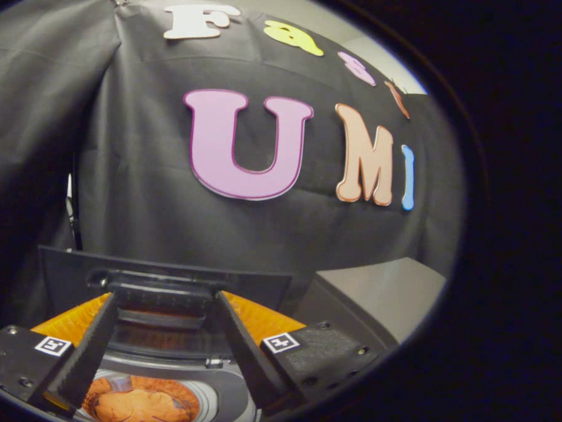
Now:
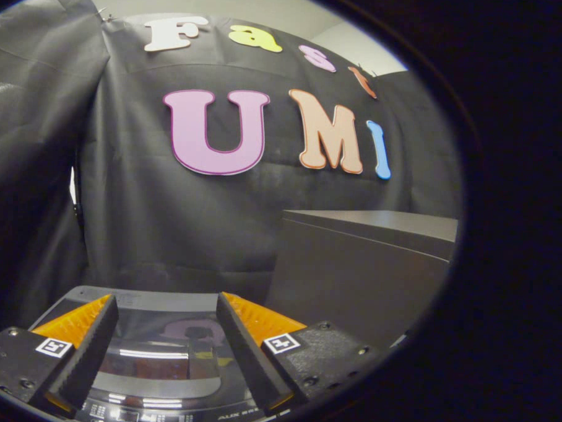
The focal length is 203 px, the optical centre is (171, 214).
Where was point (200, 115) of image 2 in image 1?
[228, 123]
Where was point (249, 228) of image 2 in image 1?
[266, 261]
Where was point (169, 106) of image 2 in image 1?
[190, 107]
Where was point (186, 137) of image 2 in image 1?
[209, 149]
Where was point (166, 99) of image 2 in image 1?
[187, 98]
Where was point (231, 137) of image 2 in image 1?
[263, 155]
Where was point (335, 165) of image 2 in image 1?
[368, 196]
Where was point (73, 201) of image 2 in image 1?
[70, 217]
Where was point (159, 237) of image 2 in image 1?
[165, 262]
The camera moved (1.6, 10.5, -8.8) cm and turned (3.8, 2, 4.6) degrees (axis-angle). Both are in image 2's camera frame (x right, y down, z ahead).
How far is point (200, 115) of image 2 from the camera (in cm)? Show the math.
In image 1: (228, 123)
Lens distortion: too large to triangulate
Depth by eye ≈ 52.1 cm
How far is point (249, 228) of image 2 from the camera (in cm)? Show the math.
In image 1: (266, 261)
Lens distortion: too large to triangulate
Depth by eye ≈ 57.5 cm
